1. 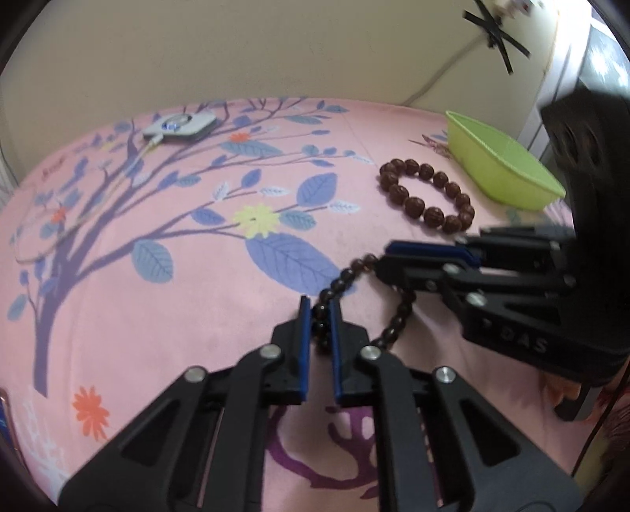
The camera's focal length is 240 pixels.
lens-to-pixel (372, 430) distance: 9.2 cm
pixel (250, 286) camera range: 13.4 cm
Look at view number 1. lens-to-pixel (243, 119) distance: 28.3 cm
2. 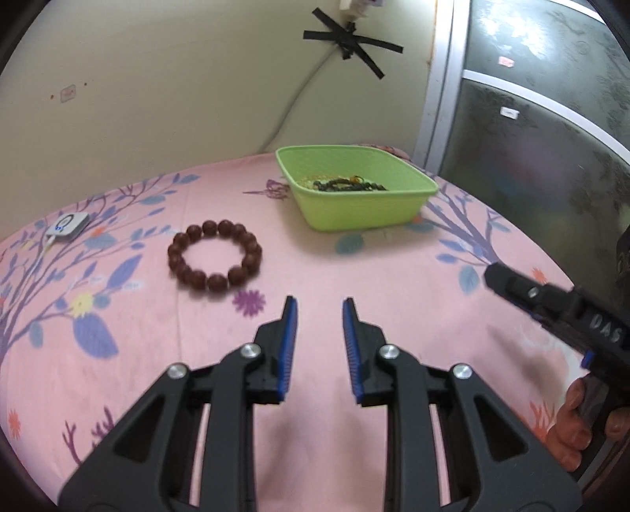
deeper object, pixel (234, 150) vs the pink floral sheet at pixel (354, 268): pixel (234, 150)
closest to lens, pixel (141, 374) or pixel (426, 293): pixel (141, 374)
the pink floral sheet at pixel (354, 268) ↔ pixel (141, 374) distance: 19.5 cm
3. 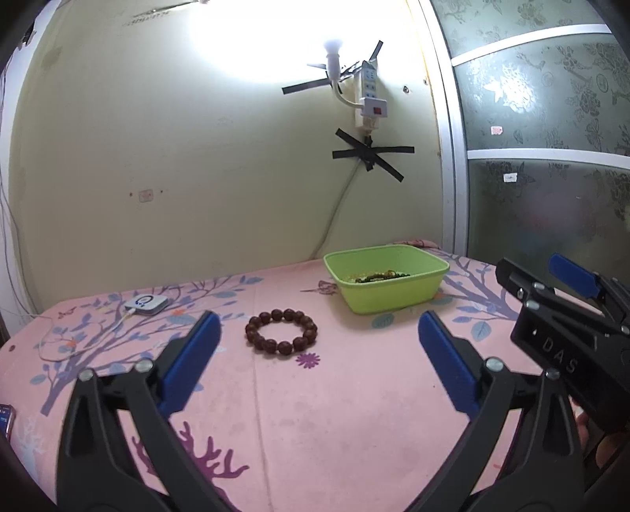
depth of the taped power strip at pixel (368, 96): 46.6 cm
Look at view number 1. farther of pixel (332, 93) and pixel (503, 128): pixel (503, 128)
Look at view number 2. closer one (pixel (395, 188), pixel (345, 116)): pixel (395, 188)
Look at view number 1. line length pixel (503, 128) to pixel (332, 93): 46.0 cm
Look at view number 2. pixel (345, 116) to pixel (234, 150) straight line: 23.3 cm
